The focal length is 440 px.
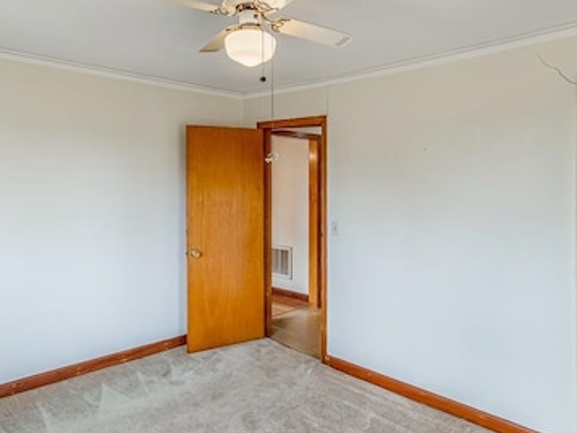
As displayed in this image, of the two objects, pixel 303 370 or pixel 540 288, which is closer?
pixel 540 288

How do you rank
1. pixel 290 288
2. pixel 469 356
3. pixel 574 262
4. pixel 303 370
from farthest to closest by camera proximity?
1. pixel 290 288
2. pixel 303 370
3. pixel 469 356
4. pixel 574 262

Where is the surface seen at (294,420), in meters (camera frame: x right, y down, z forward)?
(0.04, 1.27, 2.89)

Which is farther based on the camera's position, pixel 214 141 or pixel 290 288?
pixel 290 288

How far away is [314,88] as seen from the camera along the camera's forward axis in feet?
12.3

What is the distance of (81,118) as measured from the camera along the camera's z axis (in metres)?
3.38

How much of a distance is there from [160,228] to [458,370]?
8.55ft

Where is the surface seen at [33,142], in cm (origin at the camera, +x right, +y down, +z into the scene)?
(-183, -54, 315)

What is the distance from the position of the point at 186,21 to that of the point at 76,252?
205 cm

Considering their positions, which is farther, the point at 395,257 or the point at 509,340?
the point at 395,257

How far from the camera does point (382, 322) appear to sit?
3.39 meters

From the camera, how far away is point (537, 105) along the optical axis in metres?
2.51

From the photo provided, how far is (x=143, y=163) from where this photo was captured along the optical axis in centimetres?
378

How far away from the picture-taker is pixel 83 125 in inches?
134

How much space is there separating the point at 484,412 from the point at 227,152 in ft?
9.20

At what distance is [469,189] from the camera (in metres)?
2.84

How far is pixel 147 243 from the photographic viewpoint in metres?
3.88

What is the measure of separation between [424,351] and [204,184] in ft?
7.34

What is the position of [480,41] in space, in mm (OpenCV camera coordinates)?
(1163, -1068, 2619)

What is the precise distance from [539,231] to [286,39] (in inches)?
73.2

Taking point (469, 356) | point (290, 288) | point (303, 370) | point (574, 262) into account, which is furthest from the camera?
point (290, 288)

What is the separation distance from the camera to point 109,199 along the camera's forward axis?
11.8 feet

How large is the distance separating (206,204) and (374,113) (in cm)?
167
